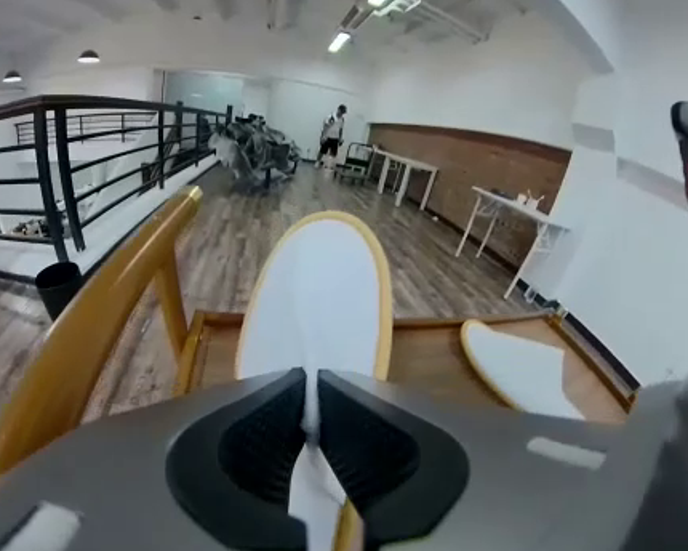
- Determine whether the point at (455, 191) or the point at (480, 180) is closer to the camera.
- The point at (480, 180).
- Depth estimate for the point at (397, 119), please.
- 4.41 m.
- Which is farther from the spot the photo was taken from, the point at (397, 61) or the point at (109, 212)?
- The point at (397, 61).
- Out of the point at (175, 176) and the point at (167, 290), which is closer in?
- The point at (167, 290).
- How far would I have to move to get from the point at (175, 176) to the point at (167, 290) in a straight line?
- 3.36 m.
